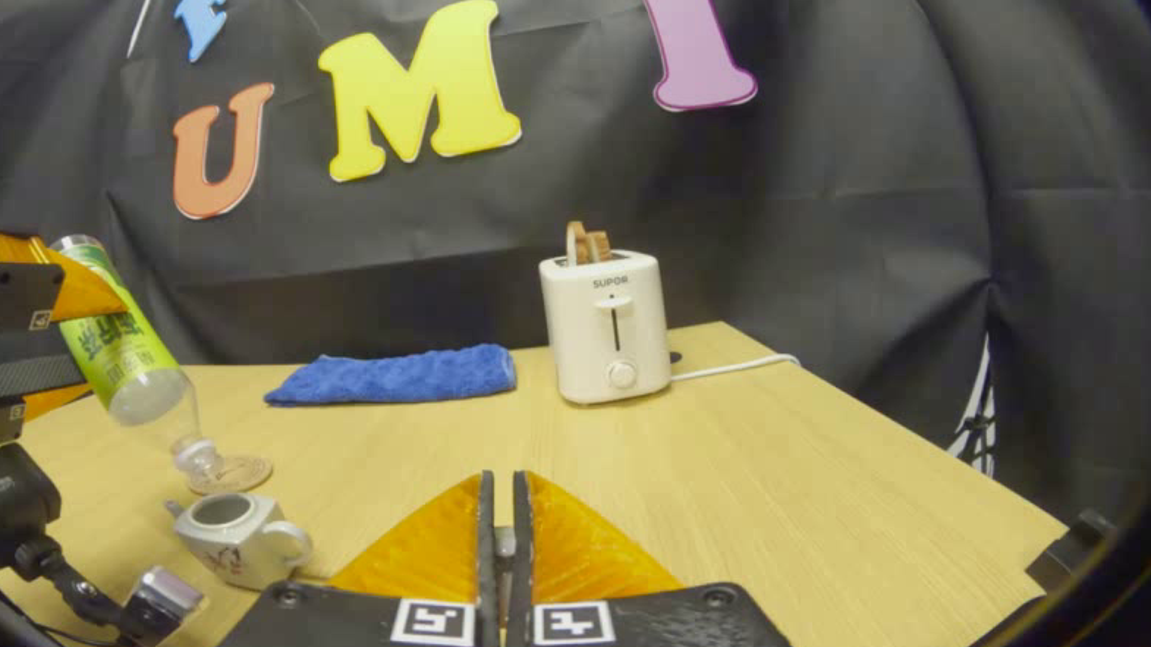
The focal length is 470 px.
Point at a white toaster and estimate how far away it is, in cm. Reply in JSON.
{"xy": [607, 324], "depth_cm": 46.7}
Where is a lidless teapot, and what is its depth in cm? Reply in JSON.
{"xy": [236, 536], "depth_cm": 18.0}
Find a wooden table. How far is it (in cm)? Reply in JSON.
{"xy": [814, 479], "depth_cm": 24.5}
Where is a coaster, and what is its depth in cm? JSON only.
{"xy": [230, 471], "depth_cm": 35.9}
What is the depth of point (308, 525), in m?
0.279
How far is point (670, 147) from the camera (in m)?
0.635
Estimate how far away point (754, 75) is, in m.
0.566
